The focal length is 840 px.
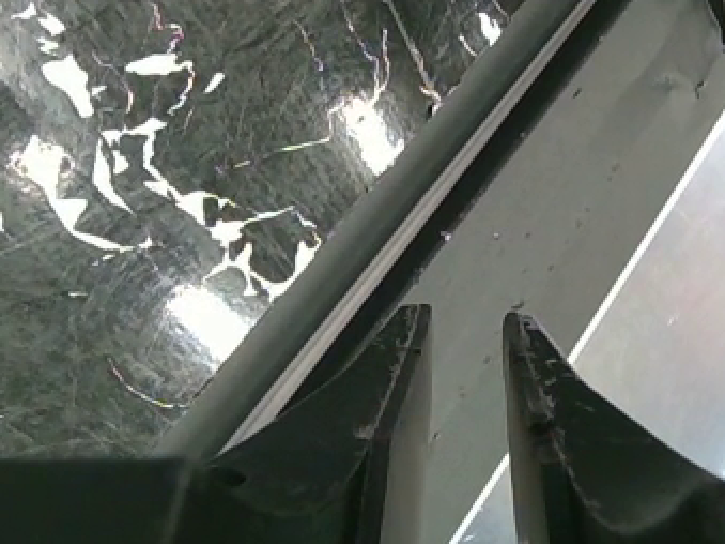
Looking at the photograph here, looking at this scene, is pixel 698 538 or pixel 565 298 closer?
pixel 698 538

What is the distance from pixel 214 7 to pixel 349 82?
1.96 inches

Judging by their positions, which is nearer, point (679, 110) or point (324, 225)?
point (324, 225)

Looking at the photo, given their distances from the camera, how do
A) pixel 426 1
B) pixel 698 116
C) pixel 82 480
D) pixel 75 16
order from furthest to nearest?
pixel 698 116
pixel 426 1
pixel 75 16
pixel 82 480

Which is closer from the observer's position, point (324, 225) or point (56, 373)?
point (56, 373)

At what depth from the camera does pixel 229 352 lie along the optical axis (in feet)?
0.79

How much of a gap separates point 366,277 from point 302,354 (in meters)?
0.03

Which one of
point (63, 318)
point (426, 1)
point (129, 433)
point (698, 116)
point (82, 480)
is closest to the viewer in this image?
point (82, 480)

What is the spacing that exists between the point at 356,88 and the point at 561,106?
0.11 m

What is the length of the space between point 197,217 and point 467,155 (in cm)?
11.3

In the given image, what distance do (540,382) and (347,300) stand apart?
17.6cm

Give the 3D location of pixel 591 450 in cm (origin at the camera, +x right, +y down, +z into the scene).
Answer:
(2.3, 1.8, 8.1)

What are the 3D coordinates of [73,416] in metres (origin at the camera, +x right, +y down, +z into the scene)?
(-0.068, 0.034, 0.214)

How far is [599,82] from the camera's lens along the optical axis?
333 millimetres

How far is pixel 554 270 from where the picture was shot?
351mm

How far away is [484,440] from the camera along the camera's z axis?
353 mm

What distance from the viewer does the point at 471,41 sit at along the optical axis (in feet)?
0.89

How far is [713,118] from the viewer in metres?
0.42

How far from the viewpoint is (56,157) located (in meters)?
0.19

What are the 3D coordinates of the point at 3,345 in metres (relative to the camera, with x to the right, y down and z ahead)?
(-0.078, 0.016, 0.195)

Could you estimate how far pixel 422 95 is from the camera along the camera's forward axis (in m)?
0.26

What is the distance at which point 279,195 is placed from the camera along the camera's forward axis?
0.772 ft

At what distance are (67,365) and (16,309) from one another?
2.0 centimetres
